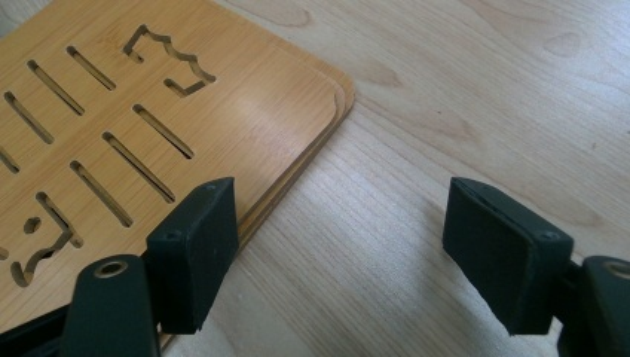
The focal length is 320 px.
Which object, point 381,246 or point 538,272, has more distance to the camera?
point 381,246
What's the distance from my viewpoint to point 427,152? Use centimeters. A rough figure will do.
12cm
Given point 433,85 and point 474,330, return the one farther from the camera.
point 433,85
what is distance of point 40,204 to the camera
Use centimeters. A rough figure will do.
12cm
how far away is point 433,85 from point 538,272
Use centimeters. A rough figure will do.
9cm
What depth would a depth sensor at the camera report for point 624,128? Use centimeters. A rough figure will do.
12cm
